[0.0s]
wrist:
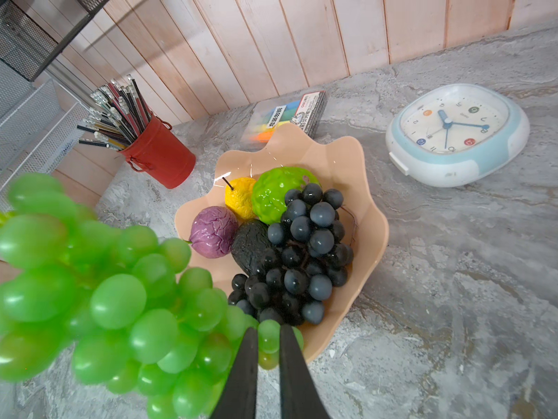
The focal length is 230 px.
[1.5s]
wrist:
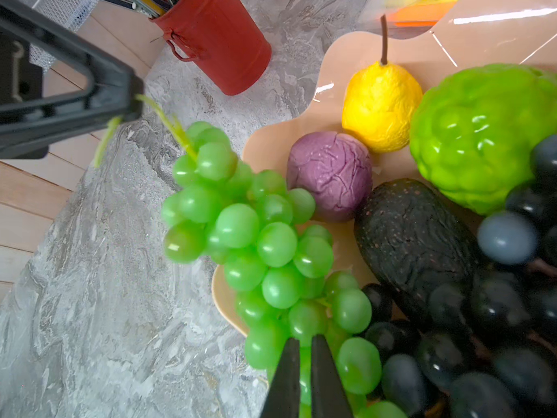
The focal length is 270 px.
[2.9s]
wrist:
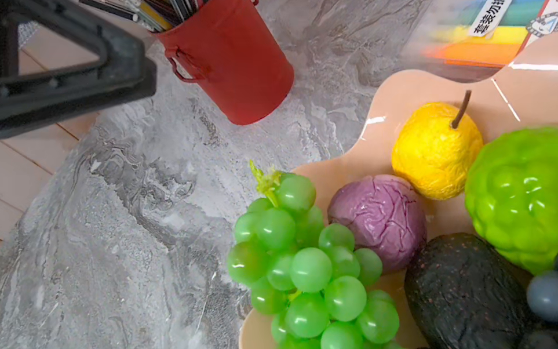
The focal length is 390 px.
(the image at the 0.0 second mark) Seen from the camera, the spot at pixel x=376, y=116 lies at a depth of 32.2 centimeters.
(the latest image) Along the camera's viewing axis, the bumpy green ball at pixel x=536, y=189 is 15.2 centimeters out.
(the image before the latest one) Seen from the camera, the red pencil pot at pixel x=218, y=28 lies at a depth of 30.3 centimeters.
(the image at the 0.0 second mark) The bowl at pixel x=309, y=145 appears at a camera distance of 27.8 centimeters.
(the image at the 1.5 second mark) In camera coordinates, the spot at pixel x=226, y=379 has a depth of 22.5 centimeters.
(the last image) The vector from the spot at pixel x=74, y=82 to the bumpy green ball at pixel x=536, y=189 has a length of 19.0 centimeters.
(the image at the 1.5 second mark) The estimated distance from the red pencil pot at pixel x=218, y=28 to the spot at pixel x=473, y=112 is 28.8 centimeters.
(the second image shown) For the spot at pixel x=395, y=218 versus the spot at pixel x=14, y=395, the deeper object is the spot at pixel x=14, y=395.
